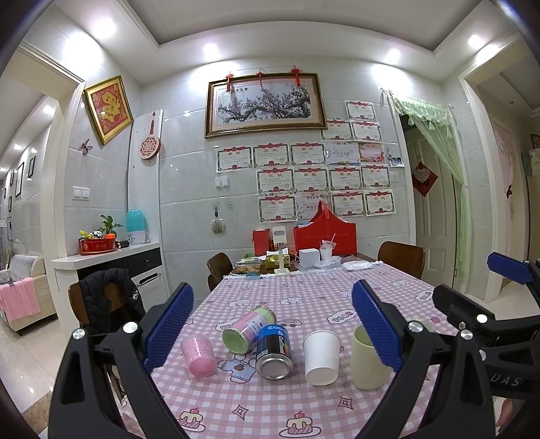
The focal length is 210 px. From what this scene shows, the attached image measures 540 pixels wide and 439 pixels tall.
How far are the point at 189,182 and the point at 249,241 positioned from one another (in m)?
0.676

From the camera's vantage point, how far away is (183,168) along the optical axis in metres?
1.550

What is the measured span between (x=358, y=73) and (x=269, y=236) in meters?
1.759

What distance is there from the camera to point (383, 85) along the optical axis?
1.477m

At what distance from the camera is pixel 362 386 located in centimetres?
23.3

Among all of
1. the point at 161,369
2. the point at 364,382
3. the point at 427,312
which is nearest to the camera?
the point at 364,382

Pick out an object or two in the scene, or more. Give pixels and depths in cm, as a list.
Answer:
- white paper cup (321, 357): 28.4 cm
- pink cup (198, 351): 31.5 cm
- pink-and-green tin (248, 329): 39.4 cm
- blue can (274, 351): 30.2 cm
- green cup (366, 363): 22.6 cm

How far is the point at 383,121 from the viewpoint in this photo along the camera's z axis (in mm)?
1487

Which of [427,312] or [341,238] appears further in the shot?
[341,238]

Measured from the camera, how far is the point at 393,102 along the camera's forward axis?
1.456 meters

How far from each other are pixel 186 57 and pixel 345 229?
2.084 metres

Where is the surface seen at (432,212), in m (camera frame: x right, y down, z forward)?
(1.919, -0.165, 1.936)

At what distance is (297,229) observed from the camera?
135.5 cm

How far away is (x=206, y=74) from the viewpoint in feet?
4.984

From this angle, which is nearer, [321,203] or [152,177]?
[321,203]

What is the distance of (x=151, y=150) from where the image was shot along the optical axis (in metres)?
1.474

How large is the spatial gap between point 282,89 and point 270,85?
0.372 ft

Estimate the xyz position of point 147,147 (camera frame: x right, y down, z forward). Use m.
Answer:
(-1.069, -0.682, 1.476)
